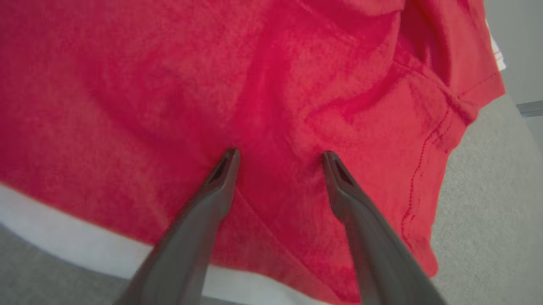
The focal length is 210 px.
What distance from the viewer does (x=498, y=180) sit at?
141mm

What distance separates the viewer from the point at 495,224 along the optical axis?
135 mm

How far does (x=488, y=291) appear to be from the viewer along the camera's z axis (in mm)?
125

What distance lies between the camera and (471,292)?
0.122 metres

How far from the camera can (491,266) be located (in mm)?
129
